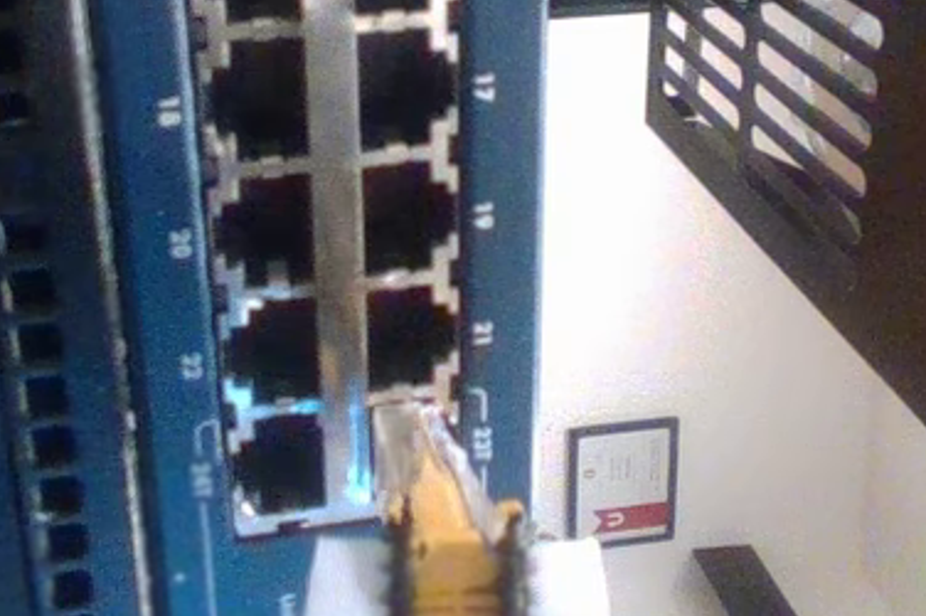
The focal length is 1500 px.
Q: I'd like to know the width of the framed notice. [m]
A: Approximately 0.29 metres.
